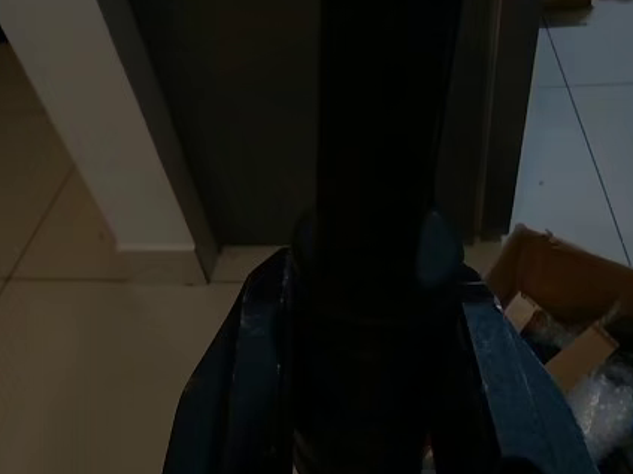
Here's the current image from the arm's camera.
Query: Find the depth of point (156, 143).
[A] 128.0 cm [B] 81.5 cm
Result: B
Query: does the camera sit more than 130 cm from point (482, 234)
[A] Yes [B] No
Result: B
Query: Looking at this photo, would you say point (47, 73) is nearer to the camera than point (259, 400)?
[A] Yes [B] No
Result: B
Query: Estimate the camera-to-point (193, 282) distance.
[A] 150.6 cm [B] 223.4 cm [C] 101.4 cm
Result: C
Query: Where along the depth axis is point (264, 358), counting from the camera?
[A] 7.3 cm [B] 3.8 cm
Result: A
